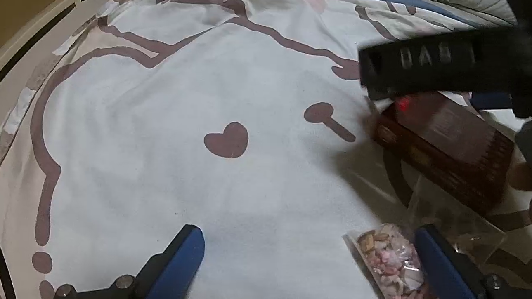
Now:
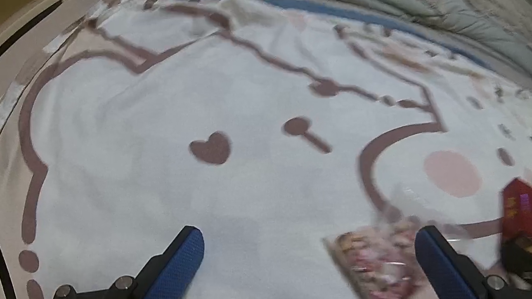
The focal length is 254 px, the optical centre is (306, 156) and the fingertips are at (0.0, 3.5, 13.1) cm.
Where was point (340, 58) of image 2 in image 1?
[363, 38]
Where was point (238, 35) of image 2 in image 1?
[254, 21]
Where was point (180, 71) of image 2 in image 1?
[194, 62]
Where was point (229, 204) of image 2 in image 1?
[245, 200]
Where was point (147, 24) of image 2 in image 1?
[159, 17]
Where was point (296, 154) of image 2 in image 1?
[316, 144]
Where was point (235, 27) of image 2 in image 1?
[251, 13]
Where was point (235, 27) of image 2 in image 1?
[250, 13]
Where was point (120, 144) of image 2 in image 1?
[132, 142]
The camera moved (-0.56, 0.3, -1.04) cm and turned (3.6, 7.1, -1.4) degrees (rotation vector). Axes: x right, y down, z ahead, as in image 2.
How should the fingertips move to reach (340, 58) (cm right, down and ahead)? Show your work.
In image 1: (363, 38)
Lens distortion: too large to triangulate
Depth: about 23.9 cm
Right of the camera: about 3.3 cm
Down from the camera: about -9.8 cm
From the fingertips = (right, down, depth) - fingertips = (3.3, -9.8, 23.9) - (0.0, 3.5, 13.1) = (3.3, -13.3, 10.8) cm
Is that point where the fingertips would close? no
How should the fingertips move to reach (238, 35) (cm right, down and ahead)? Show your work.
In image 1: (254, 21)
Lens distortion: too large to triangulate
Depth: about 22.2 cm
Right of the camera: about -6.7 cm
Down from the camera: about -11.9 cm
From the fingertips = (right, down, depth) - fingertips = (-6.7, -11.9, 22.2) - (0.0, 3.5, 13.1) = (-6.7, -15.4, 9.1) cm
Is that point where the fingertips would close? no
